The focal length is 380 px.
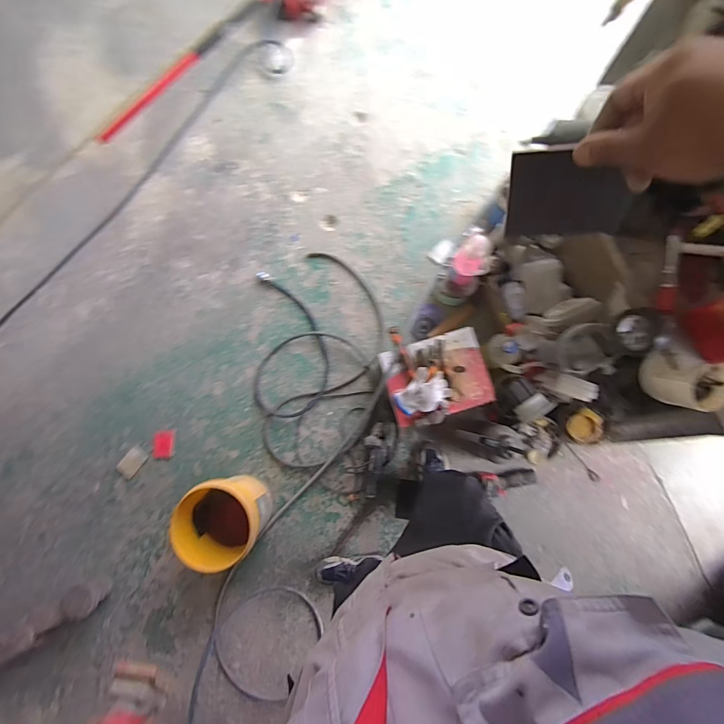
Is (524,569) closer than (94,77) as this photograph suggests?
Yes

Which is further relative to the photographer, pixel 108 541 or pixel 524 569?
pixel 108 541

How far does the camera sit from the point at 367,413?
129.6cm

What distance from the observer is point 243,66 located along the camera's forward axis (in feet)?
5.261

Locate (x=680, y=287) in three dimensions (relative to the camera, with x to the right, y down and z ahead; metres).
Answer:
(0.494, -0.116, 0.600)

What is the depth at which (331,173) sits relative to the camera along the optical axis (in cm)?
152.7

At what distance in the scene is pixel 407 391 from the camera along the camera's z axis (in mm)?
1187

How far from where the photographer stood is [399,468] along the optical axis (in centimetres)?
136.7

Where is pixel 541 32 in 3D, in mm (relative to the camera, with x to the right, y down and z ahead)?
(707, -1301, 1524)

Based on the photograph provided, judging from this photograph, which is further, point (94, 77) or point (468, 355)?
point (94, 77)

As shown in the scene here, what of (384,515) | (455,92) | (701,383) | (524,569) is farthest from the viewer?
(455,92)

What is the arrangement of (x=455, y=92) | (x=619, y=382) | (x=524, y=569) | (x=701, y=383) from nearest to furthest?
(x=524, y=569) → (x=701, y=383) → (x=619, y=382) → (x=455, y=92)

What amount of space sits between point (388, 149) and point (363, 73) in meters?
0.355

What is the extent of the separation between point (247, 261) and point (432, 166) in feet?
2.651

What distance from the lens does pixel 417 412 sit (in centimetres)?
122.6

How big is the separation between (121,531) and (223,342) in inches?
31.75

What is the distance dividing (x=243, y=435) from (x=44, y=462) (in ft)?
2.479

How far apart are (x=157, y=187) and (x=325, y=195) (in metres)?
0.715

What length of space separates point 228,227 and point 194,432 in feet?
2.730

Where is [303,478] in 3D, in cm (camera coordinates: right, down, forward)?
(-21.6, 42.9, 139.9)

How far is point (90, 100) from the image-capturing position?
158.7 cm

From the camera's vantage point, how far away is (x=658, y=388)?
66.4 cm

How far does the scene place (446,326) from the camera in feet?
4.387
